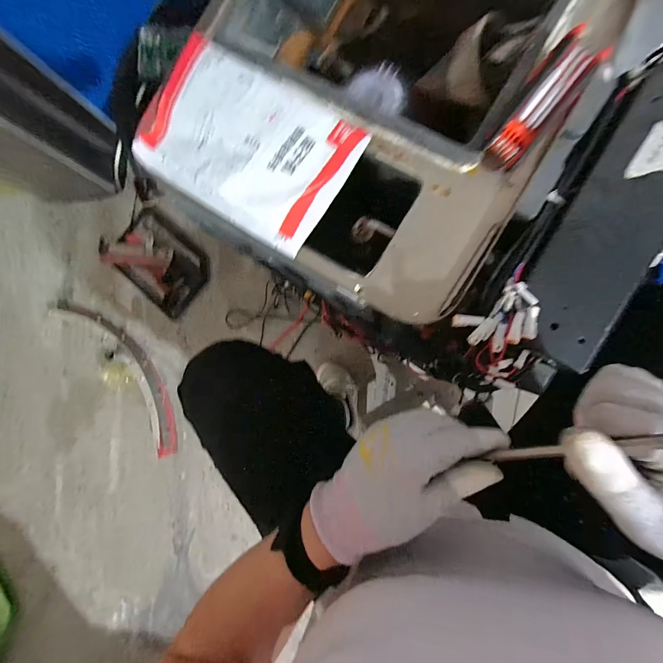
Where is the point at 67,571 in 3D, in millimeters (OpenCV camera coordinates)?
(-757, 685, 1008)

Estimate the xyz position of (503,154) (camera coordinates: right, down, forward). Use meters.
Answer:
(0.147, -0.152, 0.285)

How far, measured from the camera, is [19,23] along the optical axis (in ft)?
2.12

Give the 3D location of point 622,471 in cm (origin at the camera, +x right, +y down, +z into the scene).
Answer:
(14.8, 7.1, 17.3)

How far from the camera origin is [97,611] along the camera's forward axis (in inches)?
39.31

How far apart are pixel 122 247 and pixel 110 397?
430 mm

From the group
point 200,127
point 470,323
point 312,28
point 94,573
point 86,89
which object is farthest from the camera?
point 94,573

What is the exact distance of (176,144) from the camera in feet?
1.11

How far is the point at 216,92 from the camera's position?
328 millimetres

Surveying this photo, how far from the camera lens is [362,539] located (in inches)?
9.16

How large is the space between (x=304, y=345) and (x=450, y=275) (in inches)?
25.94

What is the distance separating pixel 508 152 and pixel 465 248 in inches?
3.35

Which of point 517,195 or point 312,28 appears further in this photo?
point 312,28

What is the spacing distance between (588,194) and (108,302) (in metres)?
1.12

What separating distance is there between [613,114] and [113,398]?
3.852 feet

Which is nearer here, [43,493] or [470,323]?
[470,323]

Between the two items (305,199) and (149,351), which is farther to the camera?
(149,351)

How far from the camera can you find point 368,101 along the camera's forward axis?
0.37 m

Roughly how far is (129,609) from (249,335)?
2.736ft

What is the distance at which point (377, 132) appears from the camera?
318 mm

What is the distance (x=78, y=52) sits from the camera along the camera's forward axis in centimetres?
75.5

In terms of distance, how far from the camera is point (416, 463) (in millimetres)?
232

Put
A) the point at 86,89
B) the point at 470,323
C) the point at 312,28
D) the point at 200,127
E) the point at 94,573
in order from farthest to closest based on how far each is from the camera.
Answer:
1. the point at 94,573
2. the point at 86,89
3. the point at 312,28
4. the point at 200,127
5. the point at 470,323
